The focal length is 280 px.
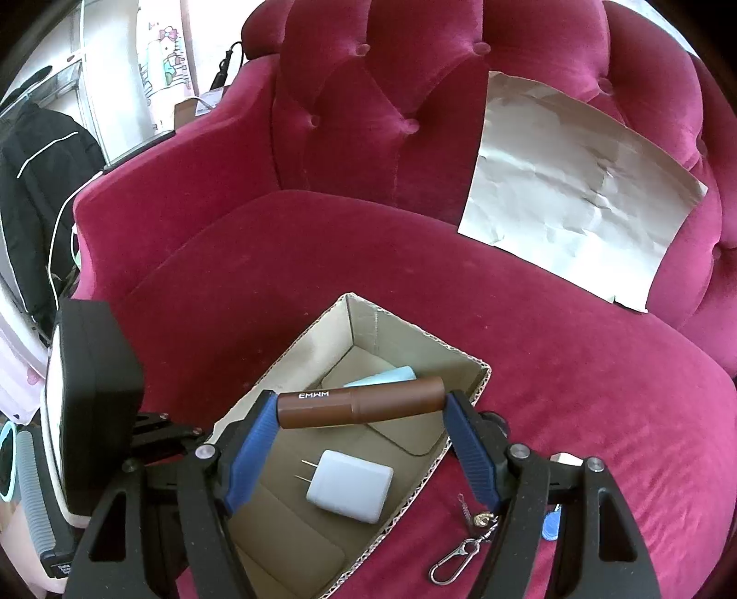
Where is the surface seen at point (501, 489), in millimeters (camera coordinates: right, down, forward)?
(38, 47, 61)

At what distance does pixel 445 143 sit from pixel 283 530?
1.521 ft

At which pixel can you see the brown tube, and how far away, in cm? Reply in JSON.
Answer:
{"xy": [362, 407], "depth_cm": 11.4}

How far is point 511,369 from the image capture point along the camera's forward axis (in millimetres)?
235

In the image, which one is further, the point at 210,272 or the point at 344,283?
the point at 210,272

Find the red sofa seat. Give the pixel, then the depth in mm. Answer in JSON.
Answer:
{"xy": [575, 392], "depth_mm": 210}

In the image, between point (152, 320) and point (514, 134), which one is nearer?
point (514, 134)

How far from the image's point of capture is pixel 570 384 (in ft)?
0.71

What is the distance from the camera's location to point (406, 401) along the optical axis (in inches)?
4.52

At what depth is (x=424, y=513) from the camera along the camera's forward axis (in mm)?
170

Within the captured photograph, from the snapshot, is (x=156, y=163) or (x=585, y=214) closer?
(x=585, y=214)

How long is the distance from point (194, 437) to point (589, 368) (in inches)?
13.86

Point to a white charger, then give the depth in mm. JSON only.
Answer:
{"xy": [349, 485], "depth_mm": 162}

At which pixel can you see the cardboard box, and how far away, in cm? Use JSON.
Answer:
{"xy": [414, 426], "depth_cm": 20.9}

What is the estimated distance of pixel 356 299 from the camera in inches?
8.17

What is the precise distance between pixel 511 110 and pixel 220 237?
17.74 inches

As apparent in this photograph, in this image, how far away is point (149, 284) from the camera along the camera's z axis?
13.75 inches

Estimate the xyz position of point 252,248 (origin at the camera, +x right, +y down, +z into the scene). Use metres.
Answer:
(-0.160, -0.102, 0.373)

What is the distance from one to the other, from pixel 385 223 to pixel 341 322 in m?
0.22

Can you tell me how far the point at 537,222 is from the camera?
306mm

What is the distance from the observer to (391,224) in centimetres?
38.3
